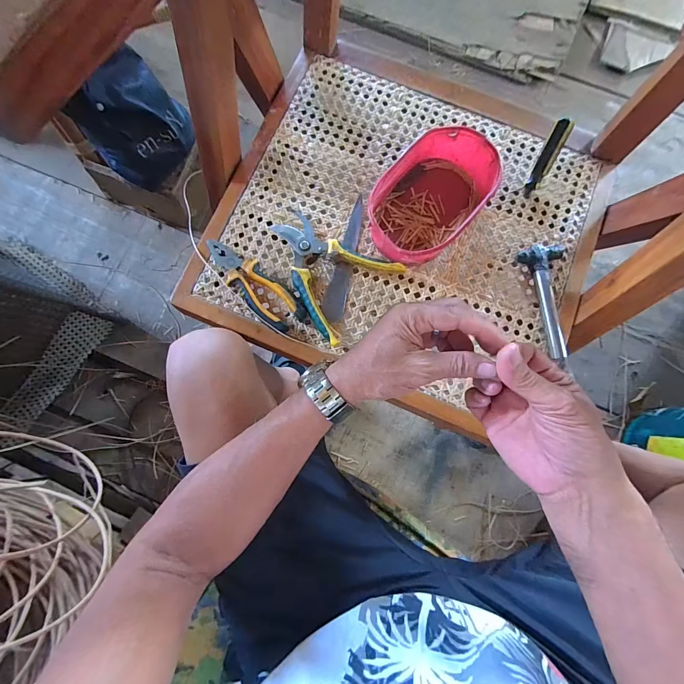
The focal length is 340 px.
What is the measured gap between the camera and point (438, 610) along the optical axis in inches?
12.87

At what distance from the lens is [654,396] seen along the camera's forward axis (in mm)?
957

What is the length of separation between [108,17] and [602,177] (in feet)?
1.98

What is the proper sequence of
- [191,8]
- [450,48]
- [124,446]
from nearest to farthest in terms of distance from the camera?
[191,8], [124,446], [450,48]

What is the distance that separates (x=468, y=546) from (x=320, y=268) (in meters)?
0.79

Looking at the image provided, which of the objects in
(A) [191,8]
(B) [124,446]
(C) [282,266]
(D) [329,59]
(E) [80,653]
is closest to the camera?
(E) [80,653]

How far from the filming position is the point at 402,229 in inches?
18.50

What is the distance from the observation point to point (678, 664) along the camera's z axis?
0.24 m

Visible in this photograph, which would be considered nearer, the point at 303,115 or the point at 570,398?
the point at 570,398

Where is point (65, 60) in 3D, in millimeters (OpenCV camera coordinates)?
(-188, -191, 227)

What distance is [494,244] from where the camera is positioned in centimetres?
48.1

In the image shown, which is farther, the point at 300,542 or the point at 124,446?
the point at 124,446

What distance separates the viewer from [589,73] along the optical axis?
1.08m

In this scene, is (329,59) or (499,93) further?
(499,93)

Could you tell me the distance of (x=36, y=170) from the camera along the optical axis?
922 mm

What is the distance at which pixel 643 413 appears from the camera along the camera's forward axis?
0.90 meters

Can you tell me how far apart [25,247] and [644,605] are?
1291mm

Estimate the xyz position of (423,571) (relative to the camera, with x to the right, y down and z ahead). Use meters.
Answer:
(0.099, 0.280, 0.422)

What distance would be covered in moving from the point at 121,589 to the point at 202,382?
0.17 m

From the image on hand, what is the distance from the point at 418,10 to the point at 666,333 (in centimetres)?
122.2

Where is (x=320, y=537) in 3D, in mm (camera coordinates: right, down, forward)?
(-25, 217, 378)

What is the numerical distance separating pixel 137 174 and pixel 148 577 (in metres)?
0.76

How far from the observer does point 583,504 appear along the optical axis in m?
0.27
